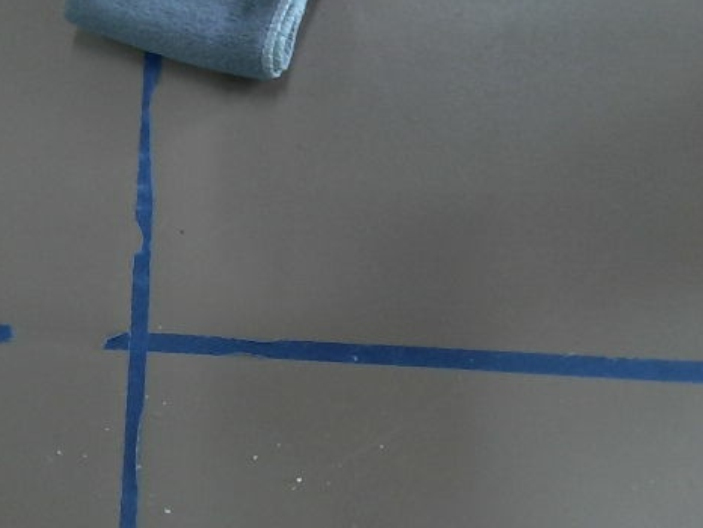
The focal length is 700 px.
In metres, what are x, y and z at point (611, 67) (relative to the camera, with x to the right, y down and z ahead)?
(0.120, -0.091, 0.330)

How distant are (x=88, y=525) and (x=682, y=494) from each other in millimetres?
289

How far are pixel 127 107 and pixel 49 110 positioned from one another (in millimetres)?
45

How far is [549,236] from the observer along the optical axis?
0.328 m

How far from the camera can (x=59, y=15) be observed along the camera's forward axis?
0.374 m

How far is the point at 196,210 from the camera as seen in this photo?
35.4cm

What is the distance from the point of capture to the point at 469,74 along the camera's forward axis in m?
0.339

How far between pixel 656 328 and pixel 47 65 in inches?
13.12

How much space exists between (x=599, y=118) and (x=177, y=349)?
23.2 centimetres

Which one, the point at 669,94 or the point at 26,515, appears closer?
the point at 669,94

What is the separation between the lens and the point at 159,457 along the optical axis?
348mm

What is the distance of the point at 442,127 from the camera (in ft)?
1.113

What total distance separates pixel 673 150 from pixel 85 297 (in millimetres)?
296

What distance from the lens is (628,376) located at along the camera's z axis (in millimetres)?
319

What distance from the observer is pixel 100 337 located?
14.07 inches

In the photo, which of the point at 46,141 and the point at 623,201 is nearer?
the point at 623,201

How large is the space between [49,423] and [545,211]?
0.273 metres

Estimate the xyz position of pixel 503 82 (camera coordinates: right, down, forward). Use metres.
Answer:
(0.072, -0.086, 0.337)

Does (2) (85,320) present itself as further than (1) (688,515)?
Yes

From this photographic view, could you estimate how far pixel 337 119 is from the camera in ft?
1.139

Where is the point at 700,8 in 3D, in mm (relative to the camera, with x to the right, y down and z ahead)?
(158, -116, 326)
